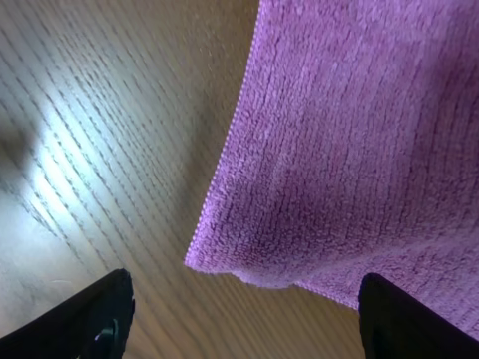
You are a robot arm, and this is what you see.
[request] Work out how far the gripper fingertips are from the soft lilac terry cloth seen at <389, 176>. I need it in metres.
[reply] Approx. 0.103 m.
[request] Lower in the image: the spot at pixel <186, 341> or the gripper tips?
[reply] The spot at pixel <186, 341>.
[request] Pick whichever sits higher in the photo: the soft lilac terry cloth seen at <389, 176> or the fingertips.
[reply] The soft lilac terry cloth seen at <389, 176>.
